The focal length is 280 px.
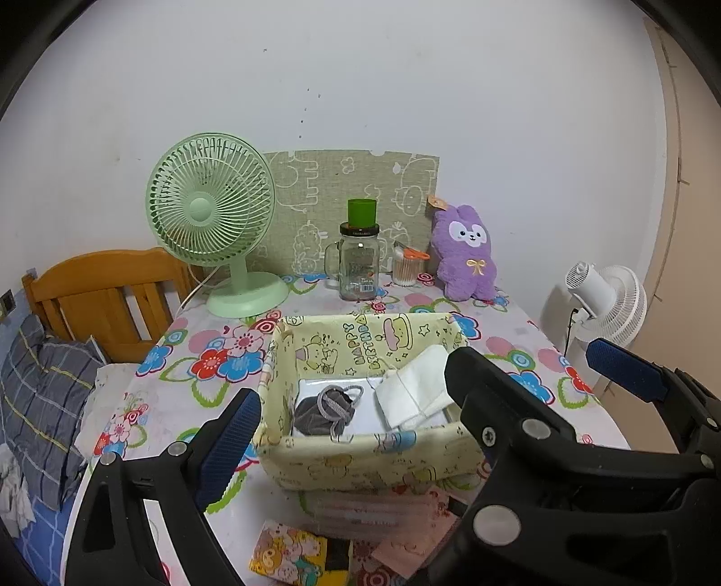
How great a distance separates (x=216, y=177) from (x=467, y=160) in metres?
0.522

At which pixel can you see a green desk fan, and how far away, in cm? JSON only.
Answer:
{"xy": [211, 216], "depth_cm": 33.3}

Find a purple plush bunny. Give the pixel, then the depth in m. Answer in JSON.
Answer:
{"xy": [464, 252], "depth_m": 0.522}

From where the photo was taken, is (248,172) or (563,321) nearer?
(248,172)

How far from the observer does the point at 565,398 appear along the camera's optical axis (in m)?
0.307

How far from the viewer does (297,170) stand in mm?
517

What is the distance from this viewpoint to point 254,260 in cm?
60.8

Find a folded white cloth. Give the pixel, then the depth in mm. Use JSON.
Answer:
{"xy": [416, 390], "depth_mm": 266}

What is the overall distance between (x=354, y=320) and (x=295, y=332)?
0.065m

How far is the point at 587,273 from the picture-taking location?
54.0cm

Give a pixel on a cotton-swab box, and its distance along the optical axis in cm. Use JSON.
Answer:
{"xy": [405, 266], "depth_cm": 56.8}

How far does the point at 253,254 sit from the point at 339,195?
0.240 metres

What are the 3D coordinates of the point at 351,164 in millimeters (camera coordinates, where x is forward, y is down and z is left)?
(524, -317, 25)

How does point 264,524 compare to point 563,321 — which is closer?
point 264,524

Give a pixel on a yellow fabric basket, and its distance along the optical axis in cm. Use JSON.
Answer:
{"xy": [360, 459], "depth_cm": 17.8}

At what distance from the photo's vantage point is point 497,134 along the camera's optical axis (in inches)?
19.53

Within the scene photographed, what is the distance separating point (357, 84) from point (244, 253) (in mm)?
416

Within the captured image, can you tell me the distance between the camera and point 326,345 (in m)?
0.304

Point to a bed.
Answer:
(54, 383)

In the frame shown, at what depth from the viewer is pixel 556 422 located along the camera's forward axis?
0.053 m

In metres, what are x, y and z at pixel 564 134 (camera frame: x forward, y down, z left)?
(0.483, -0.495, -0.550)

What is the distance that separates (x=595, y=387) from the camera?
1025 mm

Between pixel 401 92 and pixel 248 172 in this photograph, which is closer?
pixel 248 172
